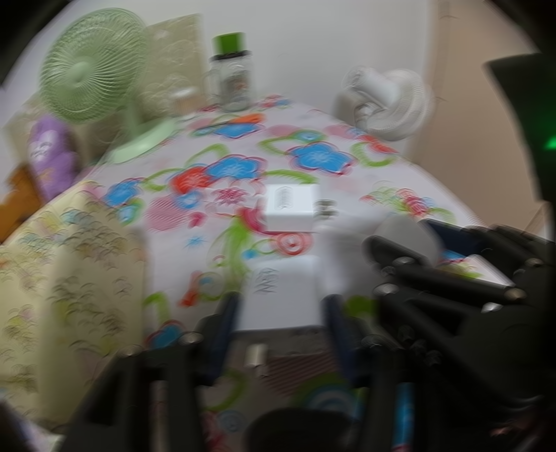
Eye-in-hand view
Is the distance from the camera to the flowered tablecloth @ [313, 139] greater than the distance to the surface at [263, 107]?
Nope

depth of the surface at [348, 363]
6.6 cm

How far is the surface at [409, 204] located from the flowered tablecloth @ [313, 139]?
17.1 cm

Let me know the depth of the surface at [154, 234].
19.2 cm

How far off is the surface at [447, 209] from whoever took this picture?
19.9 cm

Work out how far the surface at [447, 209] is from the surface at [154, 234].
33.3 cm

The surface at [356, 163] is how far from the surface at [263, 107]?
28.1 cm

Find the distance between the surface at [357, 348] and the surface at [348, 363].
0.7 cm

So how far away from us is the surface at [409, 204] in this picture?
20.3 cm

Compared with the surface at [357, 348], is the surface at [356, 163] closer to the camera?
Nope

